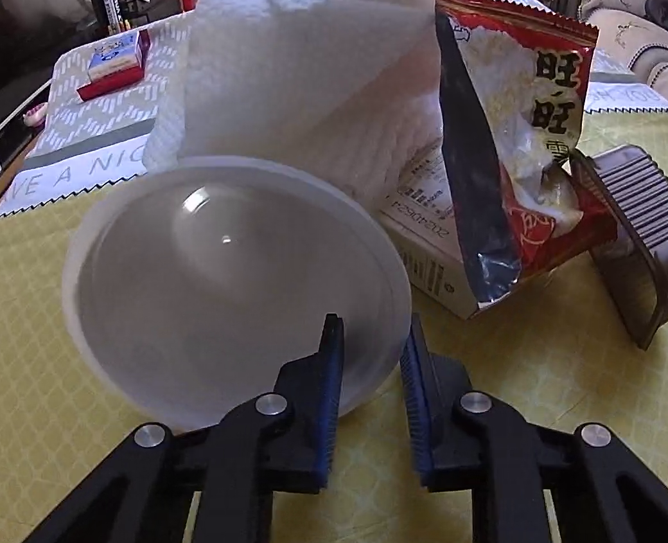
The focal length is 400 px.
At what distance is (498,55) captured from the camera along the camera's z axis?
11.5cm

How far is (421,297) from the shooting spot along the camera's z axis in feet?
0.507

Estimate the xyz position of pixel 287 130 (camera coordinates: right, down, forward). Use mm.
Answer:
(-15, -44, 117)

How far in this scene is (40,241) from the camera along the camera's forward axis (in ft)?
0.614

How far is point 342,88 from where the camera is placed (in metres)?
0.114

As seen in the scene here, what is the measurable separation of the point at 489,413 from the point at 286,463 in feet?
0.133

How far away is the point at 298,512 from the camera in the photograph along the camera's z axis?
108 millimetres

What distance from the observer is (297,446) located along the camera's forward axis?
0.071 metres

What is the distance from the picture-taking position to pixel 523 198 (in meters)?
0.109

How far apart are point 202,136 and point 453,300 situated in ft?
0.342

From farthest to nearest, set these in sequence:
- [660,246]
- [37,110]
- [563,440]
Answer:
1. [37,110]
2. [660,246]
3. [563,440]

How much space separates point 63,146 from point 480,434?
1.084 ft

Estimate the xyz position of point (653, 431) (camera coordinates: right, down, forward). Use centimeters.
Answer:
(11.9, 6.6, 10.5)

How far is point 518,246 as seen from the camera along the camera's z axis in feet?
0.332

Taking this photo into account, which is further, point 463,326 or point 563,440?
point 463,326

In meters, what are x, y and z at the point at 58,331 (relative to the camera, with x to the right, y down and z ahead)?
(-0.130, 0.031, 0.152)

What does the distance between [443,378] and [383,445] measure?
1.84 inches

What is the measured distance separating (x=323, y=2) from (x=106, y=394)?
158 millimetres

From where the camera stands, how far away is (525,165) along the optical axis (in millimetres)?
120

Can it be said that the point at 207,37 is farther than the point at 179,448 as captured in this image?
Yes

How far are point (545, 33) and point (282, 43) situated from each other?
99mm

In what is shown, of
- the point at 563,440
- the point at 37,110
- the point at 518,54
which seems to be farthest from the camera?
the point at 37,110

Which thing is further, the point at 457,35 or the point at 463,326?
the point at 463,326
